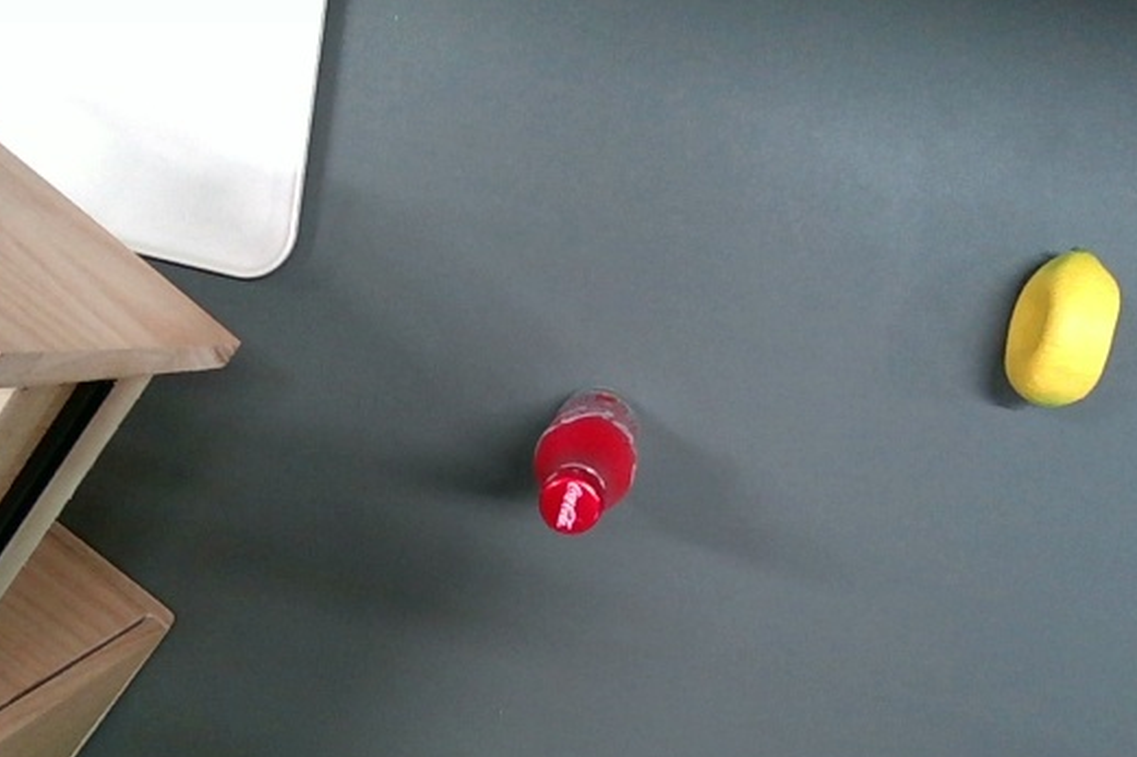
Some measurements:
> A horizontal scan of the image sees the yellow lemon before the red bottle at (581, 465). At which edge, right or left, does the scan finish?
[1] right
[2] left
2
> Suppose a robot labels objects in order along a horizontal pass, and the red bottle at (581, 465) gets a later label than the yellow lemon. Did it start at the left or right?
[1] right
[2] left
1
